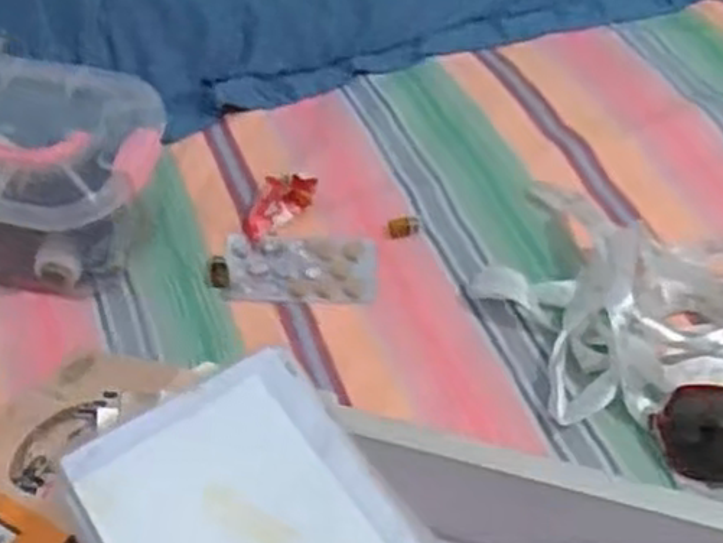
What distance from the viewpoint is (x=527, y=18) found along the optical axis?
94.5 centimetres

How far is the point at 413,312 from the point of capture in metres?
0.698

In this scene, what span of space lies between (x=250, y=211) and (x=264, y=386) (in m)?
0.344

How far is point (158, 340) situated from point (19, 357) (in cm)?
9.5

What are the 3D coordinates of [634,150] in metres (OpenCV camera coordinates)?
(0.215, -0.095, 0.792)

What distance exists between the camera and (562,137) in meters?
0.805

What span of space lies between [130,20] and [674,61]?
46.8 centimetres

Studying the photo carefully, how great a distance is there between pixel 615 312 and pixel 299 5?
42.4 cm

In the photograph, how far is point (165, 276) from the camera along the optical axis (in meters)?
0.715

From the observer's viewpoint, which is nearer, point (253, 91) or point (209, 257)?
point (209, 257)

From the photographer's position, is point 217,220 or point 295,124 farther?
point 295,124

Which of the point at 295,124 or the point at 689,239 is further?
the point at 295,124

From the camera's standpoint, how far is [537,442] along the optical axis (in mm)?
617

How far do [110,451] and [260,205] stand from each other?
35.8 centimetres

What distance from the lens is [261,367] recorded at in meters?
0.439

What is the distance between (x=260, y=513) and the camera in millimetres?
392

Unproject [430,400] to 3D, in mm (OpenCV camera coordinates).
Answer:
(45, 83, 647)

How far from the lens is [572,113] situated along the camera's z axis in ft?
2.744

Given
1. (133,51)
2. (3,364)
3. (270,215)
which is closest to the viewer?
(3,364)

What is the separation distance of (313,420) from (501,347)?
0.280 metres

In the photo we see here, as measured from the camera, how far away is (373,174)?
792 millimetres

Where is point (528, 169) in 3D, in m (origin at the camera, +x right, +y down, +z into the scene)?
(0.128, -0.078, 0.768)

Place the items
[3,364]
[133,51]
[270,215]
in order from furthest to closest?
[133,51], [270,215], [3,364]
